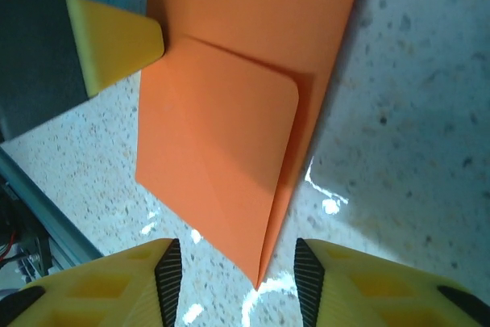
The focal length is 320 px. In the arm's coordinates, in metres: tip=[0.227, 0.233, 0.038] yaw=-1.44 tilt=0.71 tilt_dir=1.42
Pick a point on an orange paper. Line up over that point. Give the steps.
Orange paper: pixel (251, 12)
Where the gripper would land: (293, 211)
Error right in the picture ≈ -0.018 m
Error up in the picture ≈ 0.070 m
Picture right, in the arm's axes = (cos(yaw), sin(yaw)) = (cos(-1.44), sin(-1.44)) = (0.130, -0.991)
Picture up, in the arm's axes = (-sin(yaw), cos(yaw)) = (0.991, 0.130)
Move = error right * picture right + error up * picture up = -0.018 * (0.130, -0.991) + 0.070 * (0.991, 0.130) = (0.067, 0.027) m
New position = tip + move = (0.227, 0.233) + (0.067, 0.027) = (0.294, 0.260) m
Distance to move = sqrt(0.067^2 + 0.027^2) = 0.072 m
Lined up already (within 0.02 m)? 0.072 >= 0.02, so no
